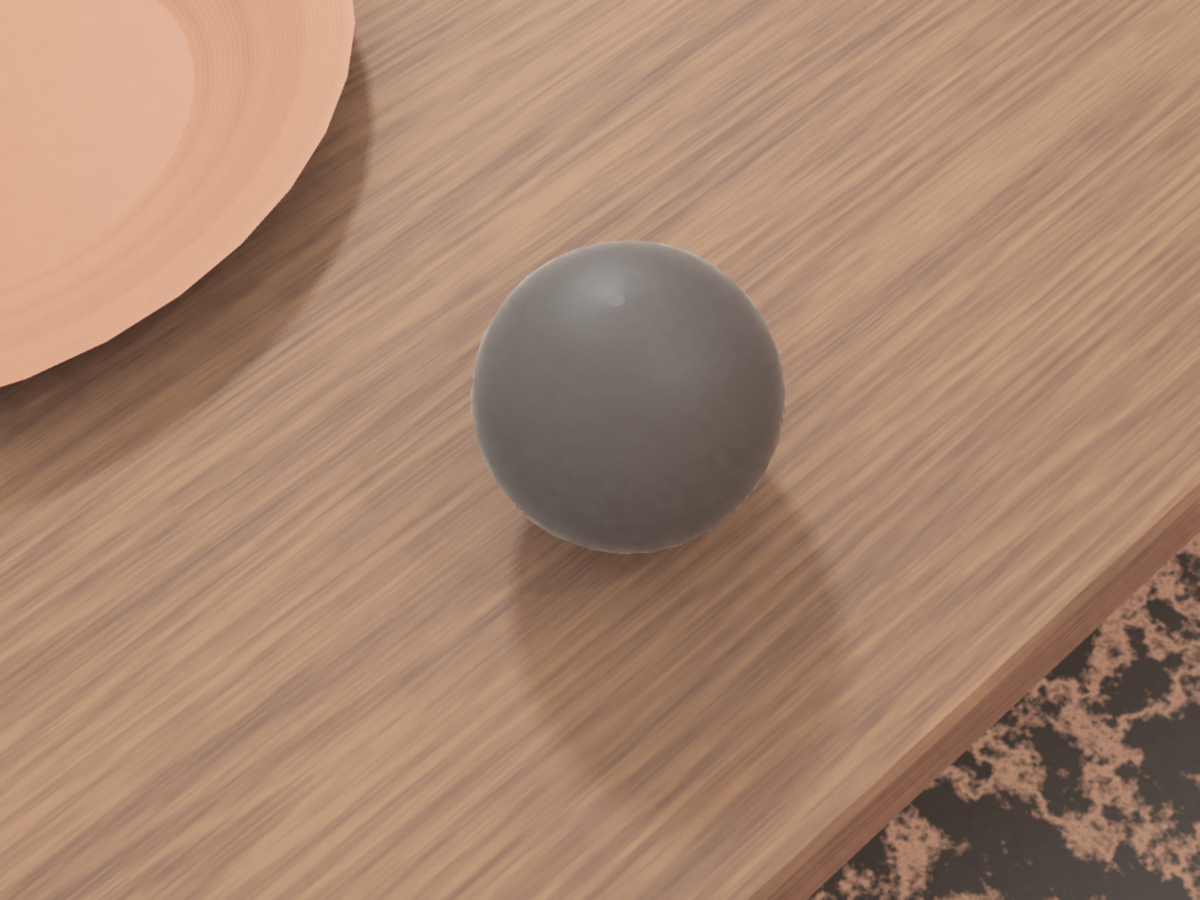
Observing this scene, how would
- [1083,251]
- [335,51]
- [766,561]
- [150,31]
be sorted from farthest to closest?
[150,31], [335,51], [1083,251], [766,561]

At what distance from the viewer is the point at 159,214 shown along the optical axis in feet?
1.367

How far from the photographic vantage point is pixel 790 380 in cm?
38.1

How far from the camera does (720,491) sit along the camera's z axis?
1.056 feet

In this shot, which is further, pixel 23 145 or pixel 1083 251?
pixel 23 145

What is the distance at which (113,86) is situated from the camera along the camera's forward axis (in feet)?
1.480

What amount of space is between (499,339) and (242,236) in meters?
0.099

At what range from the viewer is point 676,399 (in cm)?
31.0

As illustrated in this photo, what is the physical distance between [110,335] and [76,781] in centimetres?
10.5

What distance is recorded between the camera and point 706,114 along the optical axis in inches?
16.98

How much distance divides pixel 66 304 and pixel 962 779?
0.696m

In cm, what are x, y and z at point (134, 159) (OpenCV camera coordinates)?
(-12.6, -7.9, 43.4)

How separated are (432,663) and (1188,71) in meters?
0.254

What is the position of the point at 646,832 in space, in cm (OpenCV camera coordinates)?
(0.9, 7.7, 32.4)

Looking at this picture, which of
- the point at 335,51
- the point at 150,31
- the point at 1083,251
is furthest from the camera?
the point at 150,31

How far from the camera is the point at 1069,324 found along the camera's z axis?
1.258 feet

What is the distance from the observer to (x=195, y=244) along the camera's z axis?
39.7 centimetres

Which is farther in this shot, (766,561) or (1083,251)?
(1083,251)

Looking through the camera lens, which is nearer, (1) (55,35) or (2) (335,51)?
(2) (335,51)

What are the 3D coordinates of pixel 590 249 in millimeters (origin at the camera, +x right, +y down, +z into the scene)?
(-2, -41, 330)

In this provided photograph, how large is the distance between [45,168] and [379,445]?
0.135m

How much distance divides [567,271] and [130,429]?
0.130 m

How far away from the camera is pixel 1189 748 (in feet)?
3.123
